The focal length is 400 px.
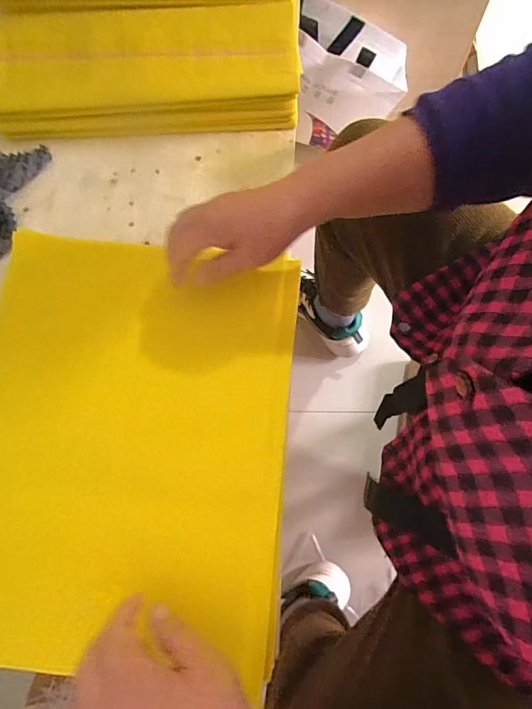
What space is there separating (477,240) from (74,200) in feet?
1.518

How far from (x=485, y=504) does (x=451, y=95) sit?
11.09 inches

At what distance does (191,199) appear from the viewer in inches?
18.24

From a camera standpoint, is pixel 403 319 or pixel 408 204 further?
pixel 403 319

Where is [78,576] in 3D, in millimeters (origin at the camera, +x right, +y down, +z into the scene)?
(-151, 178, 337)

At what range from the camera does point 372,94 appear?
770 millimetres

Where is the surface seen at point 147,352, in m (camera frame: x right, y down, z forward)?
(-0.110, -0.003, 0.377)

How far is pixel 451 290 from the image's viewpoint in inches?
15.45

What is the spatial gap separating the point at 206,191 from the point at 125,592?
15.99 inches

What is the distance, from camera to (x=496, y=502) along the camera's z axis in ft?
0.641

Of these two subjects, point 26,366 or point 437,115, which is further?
point 26,366

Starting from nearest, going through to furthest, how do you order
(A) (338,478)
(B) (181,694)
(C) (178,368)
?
(B) (181,694) < (C) (178,368) < (A) (338,478)

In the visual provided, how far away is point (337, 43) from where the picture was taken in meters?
0.793

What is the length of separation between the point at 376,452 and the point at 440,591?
45.0 cm

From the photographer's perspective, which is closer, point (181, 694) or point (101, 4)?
point (181, 694)

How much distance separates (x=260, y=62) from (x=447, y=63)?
0.629 m

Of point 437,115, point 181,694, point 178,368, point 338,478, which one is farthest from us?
point 338,478

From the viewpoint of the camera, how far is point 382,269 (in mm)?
473

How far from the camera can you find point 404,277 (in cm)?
46.5

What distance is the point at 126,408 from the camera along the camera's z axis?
0.373 meters

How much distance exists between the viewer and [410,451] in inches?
14.09

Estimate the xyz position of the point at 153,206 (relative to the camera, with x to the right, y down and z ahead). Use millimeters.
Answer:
(-132, -175, 466)

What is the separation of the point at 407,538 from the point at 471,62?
130.0 cm
